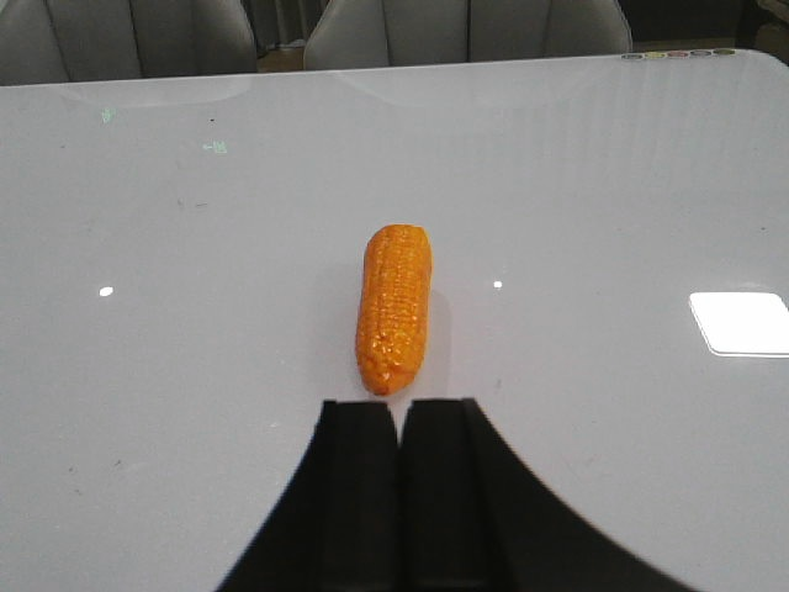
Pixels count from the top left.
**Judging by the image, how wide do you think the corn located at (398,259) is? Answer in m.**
about 0.037 m

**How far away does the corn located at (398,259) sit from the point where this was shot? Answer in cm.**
about 36.0 cm

